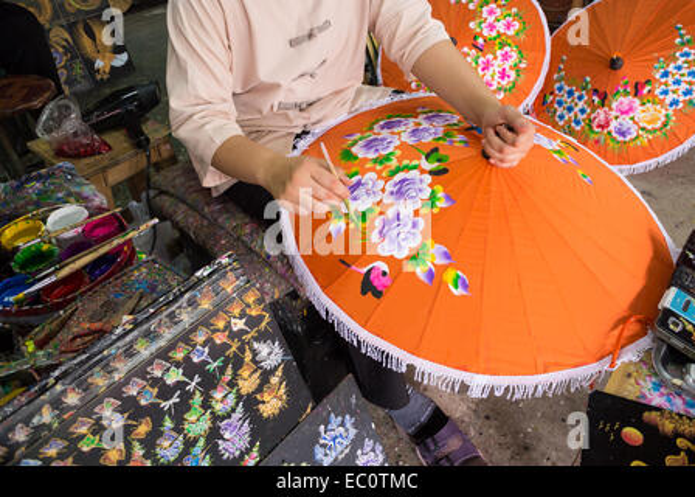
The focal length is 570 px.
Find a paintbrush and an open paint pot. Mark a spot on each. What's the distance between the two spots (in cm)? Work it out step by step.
Paintbrush: at (81, 260), depth ≈ 81.7 cm
Open paint pot: at (34, 258), depth ≈ 91.9 cm
Gap across the image ≈ 12.3 cm
Depth gap = 91.9 - 81.7 = 10.2 cm
Straight-line distance = sqrt(gap across the image^2 + depth gap^2) = sqrt(12.3^2 + 10.2^2) = 16.0 cm
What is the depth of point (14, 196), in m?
1.070
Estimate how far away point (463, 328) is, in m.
0.705
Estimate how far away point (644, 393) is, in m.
0.806
